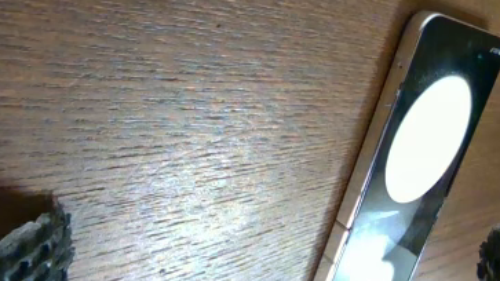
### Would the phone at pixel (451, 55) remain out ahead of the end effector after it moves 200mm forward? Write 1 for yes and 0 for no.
0

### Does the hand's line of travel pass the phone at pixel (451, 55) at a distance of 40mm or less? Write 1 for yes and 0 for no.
0

